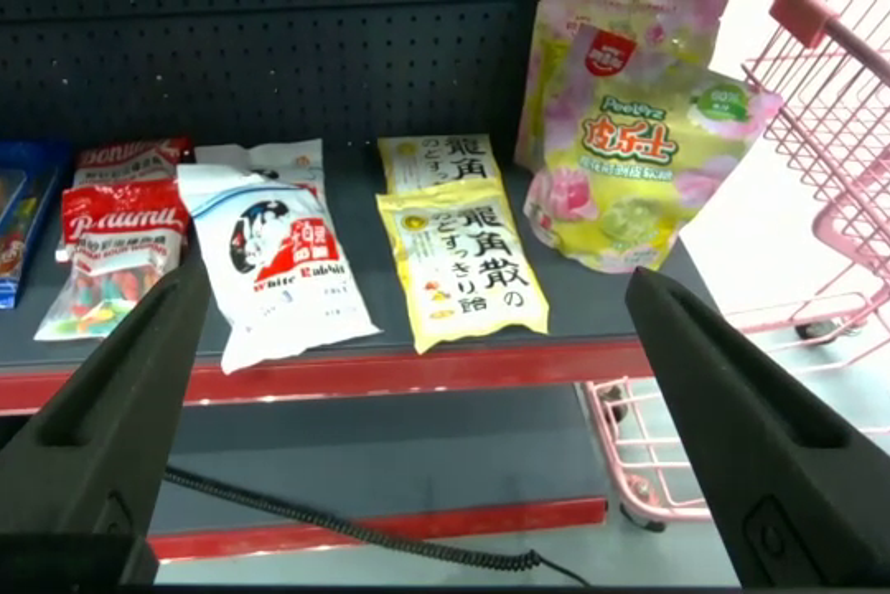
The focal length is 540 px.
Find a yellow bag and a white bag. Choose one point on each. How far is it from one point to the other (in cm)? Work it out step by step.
Yellow bag: pixel (468, 279), depth ≈ 48.7 cm
White bag: pixel (292, 307), depth ≈ 44.1 cm
Offset across the image ≈ 15.3 cm
Depth offset = 48.7 - 44.1 = 4.6 cm
Distance = sqrt(offset across the image^2 + depth offset^2) = sqrt(15.3^2 + 4.6^2) = 16.0 cm
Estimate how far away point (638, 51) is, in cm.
44.0
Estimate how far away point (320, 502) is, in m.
0.73
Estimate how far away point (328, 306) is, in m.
0.45
